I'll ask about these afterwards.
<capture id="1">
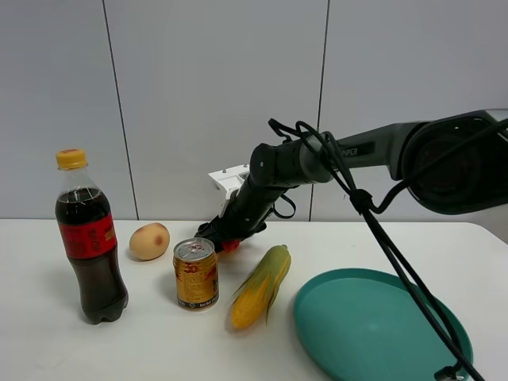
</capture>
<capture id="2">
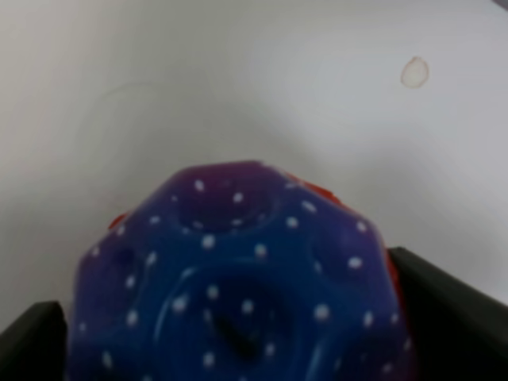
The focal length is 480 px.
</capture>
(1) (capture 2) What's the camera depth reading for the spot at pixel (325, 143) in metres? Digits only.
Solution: 0.136
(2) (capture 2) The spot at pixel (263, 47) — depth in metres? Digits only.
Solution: 0.141
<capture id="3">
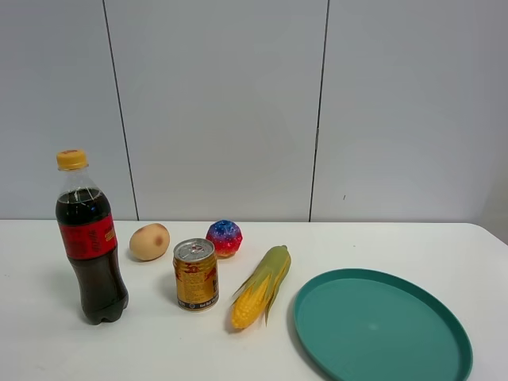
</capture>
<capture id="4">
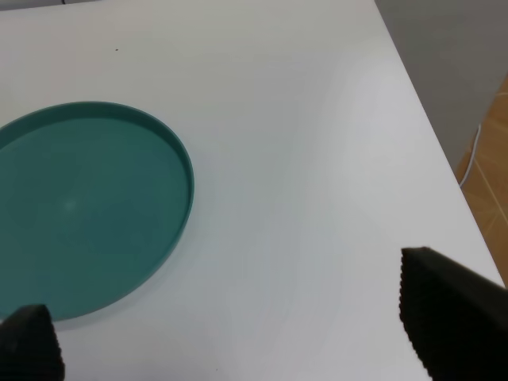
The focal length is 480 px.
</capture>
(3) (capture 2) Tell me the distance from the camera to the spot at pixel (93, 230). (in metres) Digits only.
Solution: 0.127
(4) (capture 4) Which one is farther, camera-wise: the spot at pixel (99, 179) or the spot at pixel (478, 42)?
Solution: spot at pixel (478, 42)
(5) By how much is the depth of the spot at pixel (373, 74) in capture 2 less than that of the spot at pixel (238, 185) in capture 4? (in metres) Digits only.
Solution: 0.279
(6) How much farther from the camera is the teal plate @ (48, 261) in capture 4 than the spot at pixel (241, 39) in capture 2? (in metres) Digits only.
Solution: 0.221
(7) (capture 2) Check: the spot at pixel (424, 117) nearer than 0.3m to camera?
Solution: yes
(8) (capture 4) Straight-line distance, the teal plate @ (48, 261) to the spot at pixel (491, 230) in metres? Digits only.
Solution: 1.292
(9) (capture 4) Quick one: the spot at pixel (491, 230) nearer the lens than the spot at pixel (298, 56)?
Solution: no
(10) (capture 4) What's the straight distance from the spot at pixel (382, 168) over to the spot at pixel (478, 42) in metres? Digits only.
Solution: 0.466
